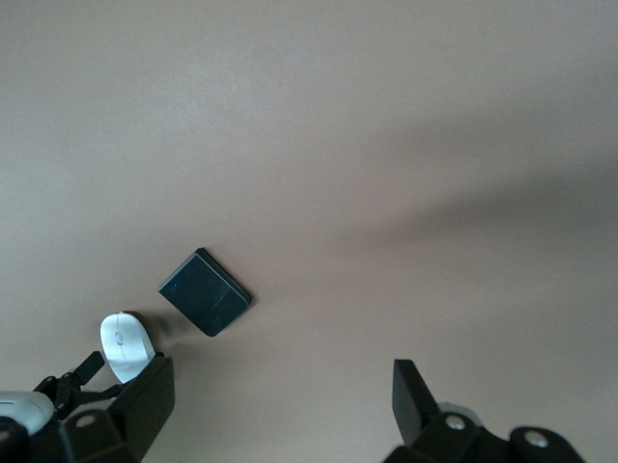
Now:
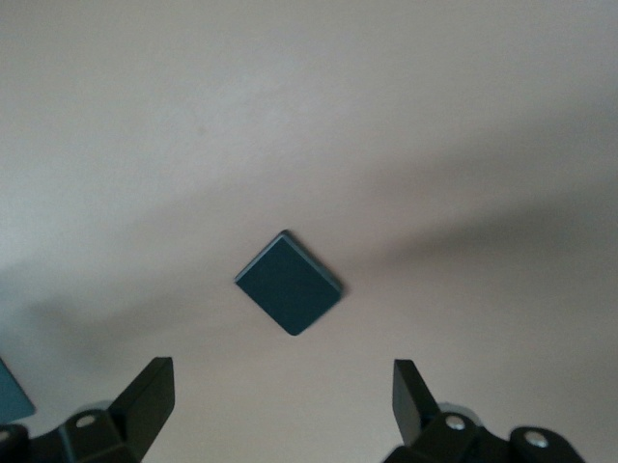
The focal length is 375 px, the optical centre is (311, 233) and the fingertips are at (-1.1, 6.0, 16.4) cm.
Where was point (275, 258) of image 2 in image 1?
[191, 273]
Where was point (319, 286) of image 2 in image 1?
[230, 297]
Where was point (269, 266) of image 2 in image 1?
[187, 279]
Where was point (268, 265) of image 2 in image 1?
[186, 278]
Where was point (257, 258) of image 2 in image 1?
[176, 271]
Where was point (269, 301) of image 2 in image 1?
[188, 308]
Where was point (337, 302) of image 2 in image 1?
[248, 309]
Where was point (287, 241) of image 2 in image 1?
[201, 258]
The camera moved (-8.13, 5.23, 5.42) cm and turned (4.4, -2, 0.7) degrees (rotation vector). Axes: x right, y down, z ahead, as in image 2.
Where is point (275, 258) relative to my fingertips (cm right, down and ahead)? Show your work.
Match in image 1: (191, 273)
Lens distortion: small
Without the rotation = (191, 273) rotated by (-4.4, 2, -0.7) degrees = (205, 303)
Disparity in x = 205 - 275 = -70 px
Pixels from centre = 205 - 311 = -106 px
Depth = (focal length * move right - pixels from centre * move ahead) / disparity = (375 * (-8.13) - (-106) * 5.42) / (-70) = (-3048.75 - (-574.52)) / (-70) = -2474.23 / (-70) = 35.3 cm
Right of the camera = (x - centre x) * depth / focal length = (275 - 311) * 35.3 / 375 = -3.4 cm
Down from the camera = (y - centre y) * depth / focal length = (258 - 233) * 35.3 / 375 = 2.4 cm
From the fingertips = (right, down, depth) - fingertips = (-3.4, 2.4, 35.3) - (-1.1, 6.0, 16.4) = (-2.3, -3.6, 18.9) cm
Between the fingers? no
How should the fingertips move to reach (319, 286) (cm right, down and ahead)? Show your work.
Match in image 1: (230, 297)
Lens distortion: small
Without the rotation = (230, 297) rotated by (-4.4, 2, -0.7) degrees = (243, 327)
Disparity in x = 243 - 319 = -76 px
Pixels from centre = 243 - 311 = -68 px
Depth = (focal length * move right - pixels from centre * move ahead) / disparity = (375 * (-8.13) - (-68) * 5.42) / (-76) = (-3048.75 - (-368.56)) / (-76) = -2680.19 / (-76) = 35.3 cm
Right of the camera = (x - centre x) * depth / focal length = (319 - 311) * 35.3 / 375 = 0.8 cm
Down from the camera = (y - centre y) * depth / focal length = (286 - 233) * 35.3 / 375 = 5.0 cm
From the fingertips = (right, down, depth) - fingertips = (0.8, 5.0, 35.3) - (-1.1, 6.0, 16.4) = (1.9, -1.0, 18.9) cm
Between the fingers? no
